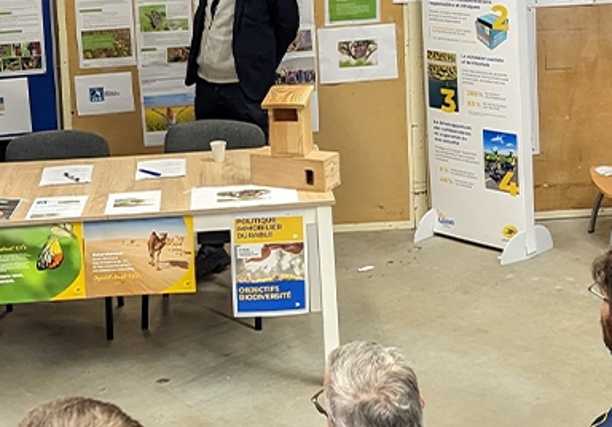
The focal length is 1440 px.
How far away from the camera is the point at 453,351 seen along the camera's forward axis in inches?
244

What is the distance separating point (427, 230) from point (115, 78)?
1913 millimetres

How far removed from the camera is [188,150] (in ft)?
22.3

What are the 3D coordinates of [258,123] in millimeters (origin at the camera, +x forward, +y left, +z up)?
(7398, 242, 462)

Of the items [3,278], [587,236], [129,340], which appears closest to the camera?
[3,278]

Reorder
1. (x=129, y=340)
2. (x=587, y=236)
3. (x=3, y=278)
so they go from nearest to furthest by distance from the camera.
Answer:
(x=3, y=278)
(x=129, y=340)
(x=587, y=236)

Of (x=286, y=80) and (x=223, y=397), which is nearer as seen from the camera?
(x=223, y=397)

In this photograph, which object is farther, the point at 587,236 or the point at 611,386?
the point at 587,236

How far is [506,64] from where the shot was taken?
7396 mm

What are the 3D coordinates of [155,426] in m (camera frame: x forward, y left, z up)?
(5.46, 0.58, -0.81)

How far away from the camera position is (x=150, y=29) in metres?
7.86

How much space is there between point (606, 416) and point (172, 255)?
8.80 feet

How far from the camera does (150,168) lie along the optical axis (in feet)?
20.8

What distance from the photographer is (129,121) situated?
7.97 metres

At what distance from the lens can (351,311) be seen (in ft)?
22.1

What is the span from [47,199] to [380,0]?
110 inches

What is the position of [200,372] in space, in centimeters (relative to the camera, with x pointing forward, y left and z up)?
(604, 45, -67)

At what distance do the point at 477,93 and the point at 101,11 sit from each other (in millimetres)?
2074

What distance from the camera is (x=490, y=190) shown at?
25.1ft

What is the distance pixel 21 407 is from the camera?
5719mm

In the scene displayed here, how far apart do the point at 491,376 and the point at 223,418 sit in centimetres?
113

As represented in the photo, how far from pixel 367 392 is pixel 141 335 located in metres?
3.74

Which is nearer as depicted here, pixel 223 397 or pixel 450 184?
pixel 223 397
